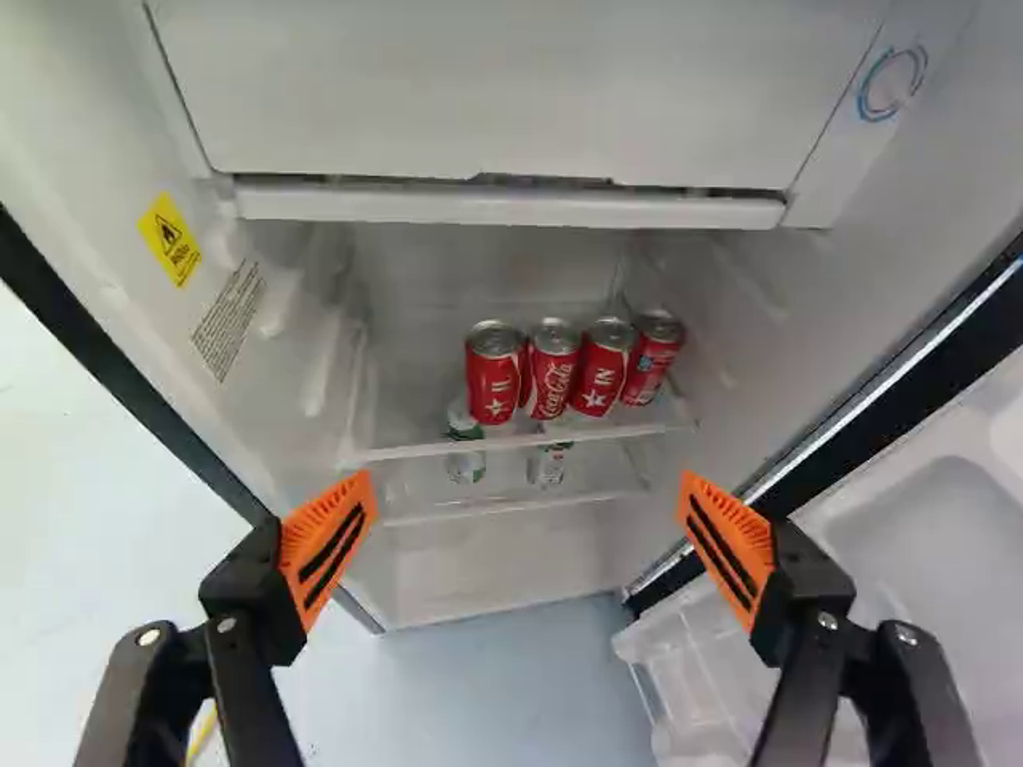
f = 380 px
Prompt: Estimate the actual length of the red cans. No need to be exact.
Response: I make the red cans about 11 cm.

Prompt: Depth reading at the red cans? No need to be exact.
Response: About 37 cm from the camera.

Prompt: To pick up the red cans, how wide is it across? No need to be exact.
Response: The red cans: about 4 cm.

